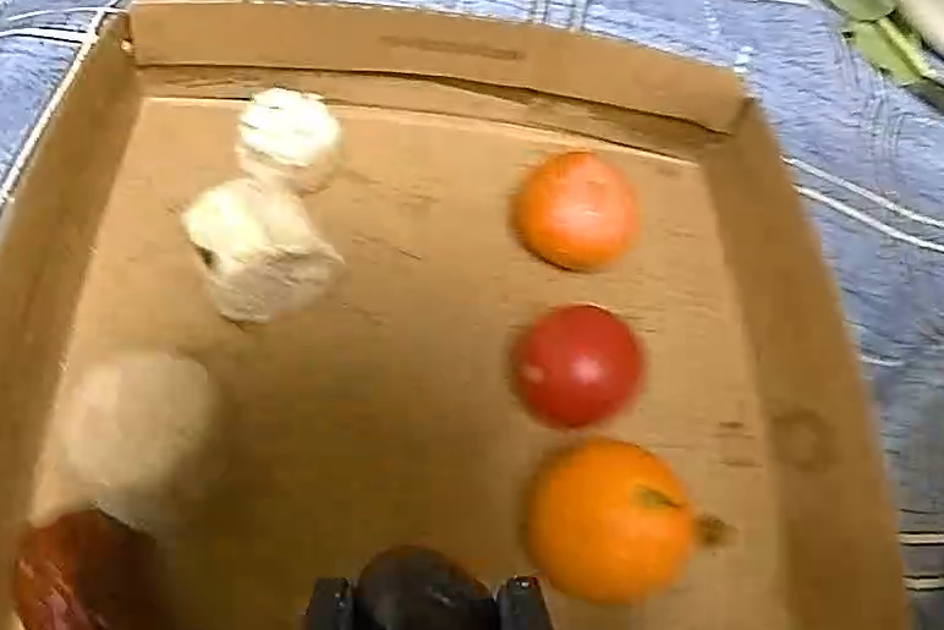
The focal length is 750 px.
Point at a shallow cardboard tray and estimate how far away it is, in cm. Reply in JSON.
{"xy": [821, 361], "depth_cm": 18.4}
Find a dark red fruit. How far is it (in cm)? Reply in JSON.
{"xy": [83, 607], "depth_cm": 12.6}
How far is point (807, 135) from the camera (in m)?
0.274
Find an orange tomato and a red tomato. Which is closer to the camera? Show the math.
Orange tomato: at (575, 209), depth: about 19.3 cm
Red tomato: at (575, 365), depth: about 16.8 cm
Comparison: 16.8 < 19.3
Closer to the camera: red tomato
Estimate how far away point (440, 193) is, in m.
0.217
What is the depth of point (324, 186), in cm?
21.0
